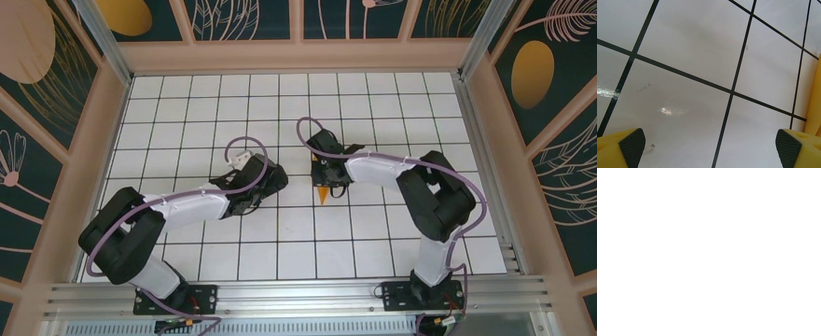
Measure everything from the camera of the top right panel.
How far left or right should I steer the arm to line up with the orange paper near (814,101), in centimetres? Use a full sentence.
In the left-right direction, the orange paper near (814,101) is displaced from the claw by 14.9 centimetres right.
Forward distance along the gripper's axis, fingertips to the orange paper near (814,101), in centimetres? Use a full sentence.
Along the tool axis, the orange paper near (814,101) sits beyond the tool tip by 9.6 centimetres.
